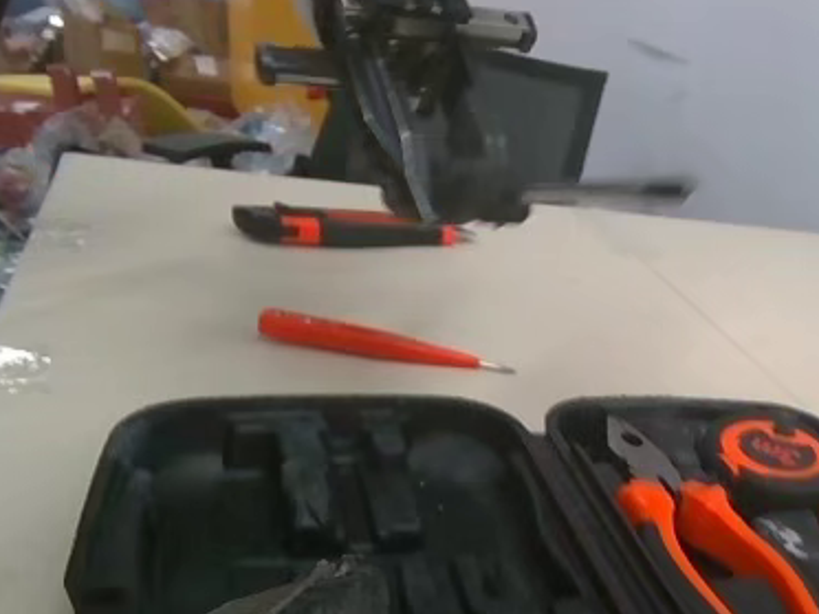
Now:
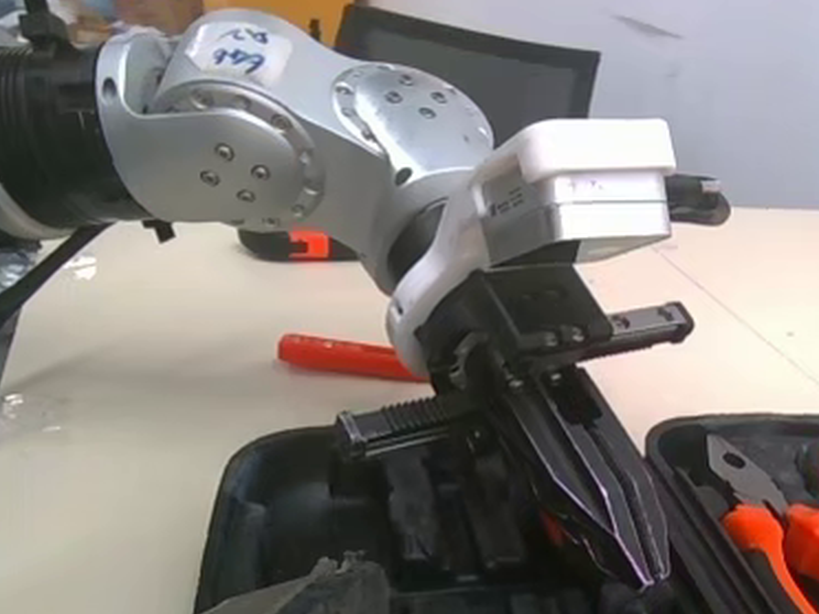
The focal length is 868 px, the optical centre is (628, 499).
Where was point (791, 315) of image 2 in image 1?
[759, 323]
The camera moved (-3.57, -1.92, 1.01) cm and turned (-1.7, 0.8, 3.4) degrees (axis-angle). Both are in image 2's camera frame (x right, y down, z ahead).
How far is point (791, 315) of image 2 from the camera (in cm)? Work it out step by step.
Match in image 1: (759, 323)
Lens distortion: small
Corrected for the turn = (759, 323) rotated by (1.7, -0.8, -3.4) degrees = (736, 289)
Parallax in x = 736 − 791 = -55 px
Pixels from centre = 736 − 628 = 108 px
Depth = (focal length × move right − pixels from centre × move ahead) / parallax = (868 × (-3.57) − 108 × 1.01) / (-55) = (-3098.76 − 109.08) / (-55) = -3207.84 / (-55) = 58.3 cm
